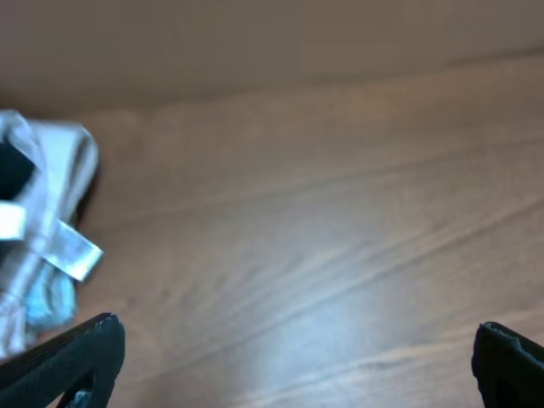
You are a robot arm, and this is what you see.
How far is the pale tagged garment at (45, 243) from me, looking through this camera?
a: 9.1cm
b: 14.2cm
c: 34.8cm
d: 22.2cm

c

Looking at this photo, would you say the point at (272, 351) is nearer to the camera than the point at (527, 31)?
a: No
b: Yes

b

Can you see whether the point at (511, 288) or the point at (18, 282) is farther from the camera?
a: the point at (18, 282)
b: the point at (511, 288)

b

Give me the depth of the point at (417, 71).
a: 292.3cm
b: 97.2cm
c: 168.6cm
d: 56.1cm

d

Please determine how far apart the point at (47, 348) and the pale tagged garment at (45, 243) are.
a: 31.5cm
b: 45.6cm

a

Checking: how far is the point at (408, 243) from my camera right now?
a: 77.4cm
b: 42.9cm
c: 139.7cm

b

